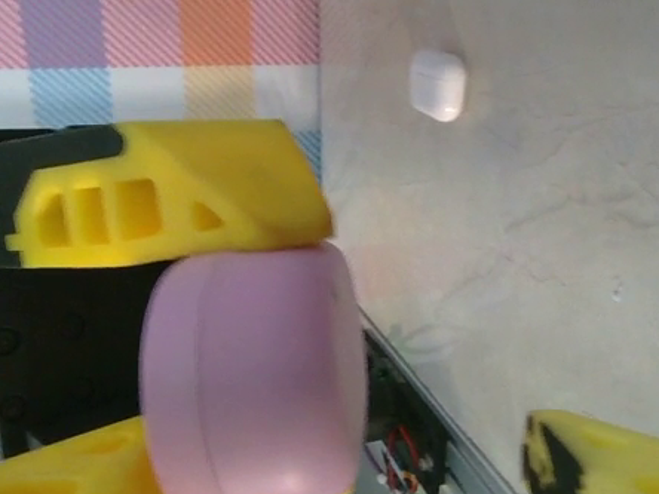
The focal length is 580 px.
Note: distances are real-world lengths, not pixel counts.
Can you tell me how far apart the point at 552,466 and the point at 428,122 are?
0.383 metres

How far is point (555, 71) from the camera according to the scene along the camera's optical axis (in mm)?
293

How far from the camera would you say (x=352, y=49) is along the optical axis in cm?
58.6

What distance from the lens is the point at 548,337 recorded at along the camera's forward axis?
1.064 ft

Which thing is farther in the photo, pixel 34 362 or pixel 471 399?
pixel 471 399

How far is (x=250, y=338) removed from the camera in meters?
0.074

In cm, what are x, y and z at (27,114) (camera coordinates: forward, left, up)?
(68.5, 35.6, 15.6)

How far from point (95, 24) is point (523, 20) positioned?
544mm

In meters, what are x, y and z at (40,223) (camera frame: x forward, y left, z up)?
(0.111, 0.055, 0.005)

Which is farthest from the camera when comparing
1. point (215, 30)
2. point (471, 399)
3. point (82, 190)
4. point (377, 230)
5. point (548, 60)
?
point (215, 30)

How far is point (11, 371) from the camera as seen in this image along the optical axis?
0.472 feet

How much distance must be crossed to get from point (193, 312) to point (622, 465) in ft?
0.184

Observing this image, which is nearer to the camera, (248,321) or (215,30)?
(248,321)

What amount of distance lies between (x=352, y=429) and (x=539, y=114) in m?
0.272

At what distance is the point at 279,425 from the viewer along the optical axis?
0.073 m

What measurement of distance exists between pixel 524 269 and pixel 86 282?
10.19 inches

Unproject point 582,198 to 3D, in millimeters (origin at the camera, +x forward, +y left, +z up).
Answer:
(284, -125, 24)

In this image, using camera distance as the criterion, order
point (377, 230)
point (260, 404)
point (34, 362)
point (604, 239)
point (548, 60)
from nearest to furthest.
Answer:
point (260, 404)
point (34, 362)
point (604, 239)
point (548, 60)
point (377, 230)

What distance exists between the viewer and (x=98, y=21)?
67.6cm

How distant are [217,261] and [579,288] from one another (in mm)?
256

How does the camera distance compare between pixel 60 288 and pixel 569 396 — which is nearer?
pixel 60 288

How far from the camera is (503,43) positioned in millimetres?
333

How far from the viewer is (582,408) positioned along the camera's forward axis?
0.303m
